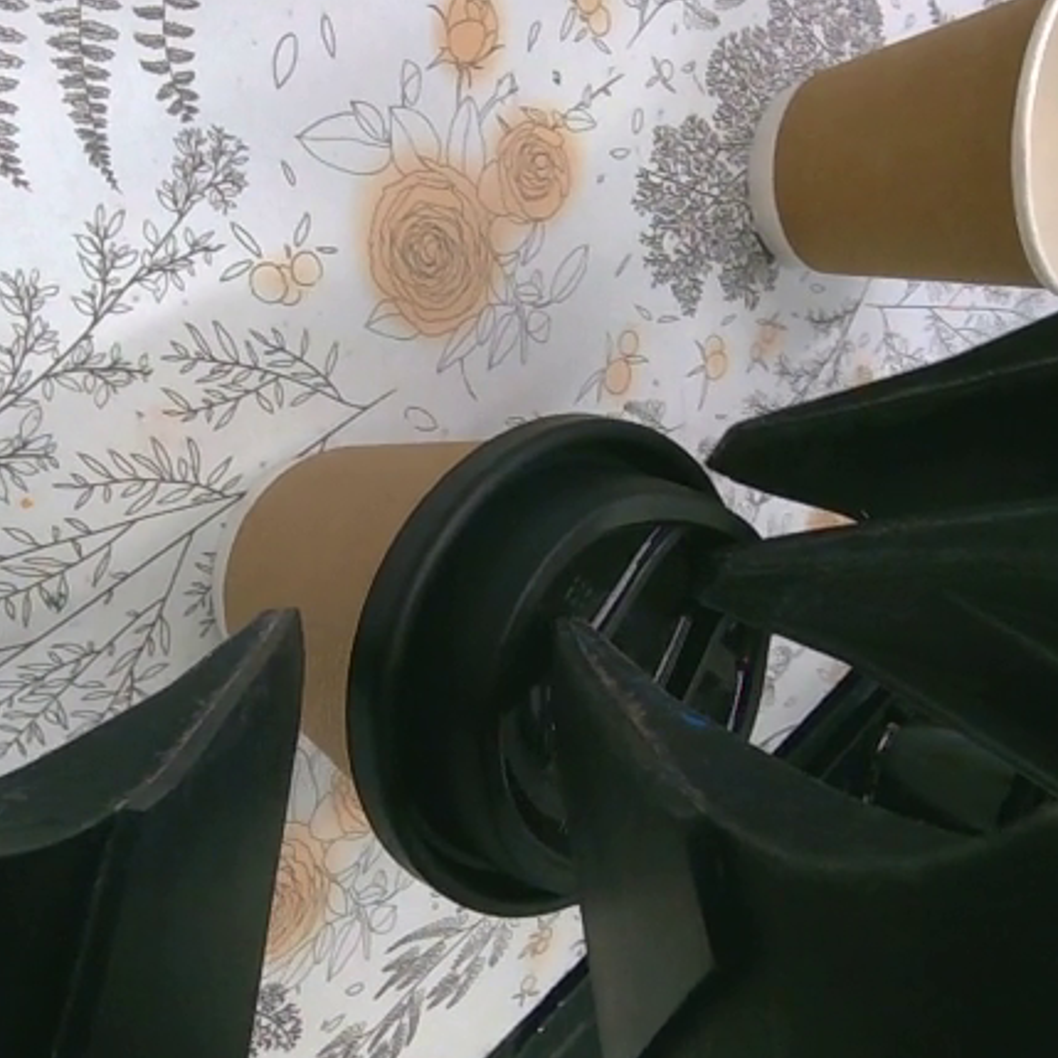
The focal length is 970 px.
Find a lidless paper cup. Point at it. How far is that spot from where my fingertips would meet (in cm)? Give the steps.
Where the fingertips would meet: at (420, 639), depth ≈ 14.9 cm
Lidless paper cup: at (943, 131), depth ≈ 25.7 cm
Ahead = object depth − fingertip depth = 25.7 − 14.9 = 10.8 cm
Right of the fingertips ≈ 13.9 cm
Down from the fingertips ≈ -12.3 cm
Distance = √(ahead² + right² + down²) = √(10.8² + 13.9² + (-12.3)²) = 21.5 cm
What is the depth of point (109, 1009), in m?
0.067
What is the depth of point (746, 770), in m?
0.086
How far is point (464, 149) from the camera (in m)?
0.249
